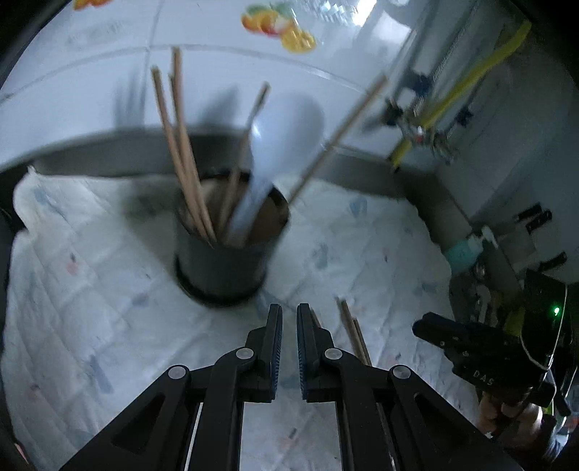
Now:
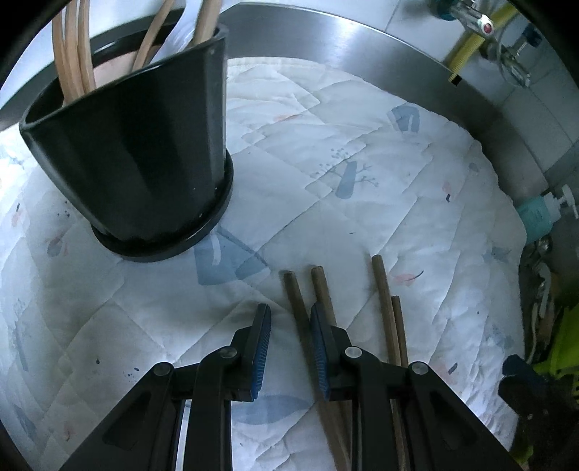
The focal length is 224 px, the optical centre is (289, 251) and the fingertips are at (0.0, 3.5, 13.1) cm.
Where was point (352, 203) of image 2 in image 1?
[327, 271]
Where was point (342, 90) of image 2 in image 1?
[317, 195]
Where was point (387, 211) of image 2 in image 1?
[347, 273]
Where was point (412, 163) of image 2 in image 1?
[362, 239]
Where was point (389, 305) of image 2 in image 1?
[352, 324]
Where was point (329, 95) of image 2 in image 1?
[310, 200]
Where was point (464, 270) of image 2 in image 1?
[398, 301]
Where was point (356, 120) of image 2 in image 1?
[326, 215]
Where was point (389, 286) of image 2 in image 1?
[351, 314]
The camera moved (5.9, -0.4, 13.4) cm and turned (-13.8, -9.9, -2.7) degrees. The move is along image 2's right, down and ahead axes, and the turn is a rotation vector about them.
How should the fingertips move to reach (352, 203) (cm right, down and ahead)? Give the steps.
Match in image 1: (327, 271)
Lens distortion: too large to triangulate
Depth by eye ≈ 16.6 cm
Right of the camera ≈ 4.8 cm
Down from the camera ≈ -3.7 cm
From the fingertips = (right, down, depth) - fingertips = (4.8, -3.7, 16.6) - (0.0, 3.5, 13.1) = (4.8, -7.2, 3.5) cm
Between the fingers? no
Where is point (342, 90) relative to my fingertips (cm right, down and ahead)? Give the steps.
Match in image 1: (317, 195)
Lens distortion: too large to triangulate
Depth by eye ≈ 18.3 cm
Right of the camera ≈ 5.5 cm
Down from the camera ≈ -16.7 cm
From the fingertips = (right, down, depth) - fingertips = (5.5, -16.7, 18.3) - (0.0, 3.5, 13.1) = (5.5, -20.2, 5.2) cm
Between the fingers? no
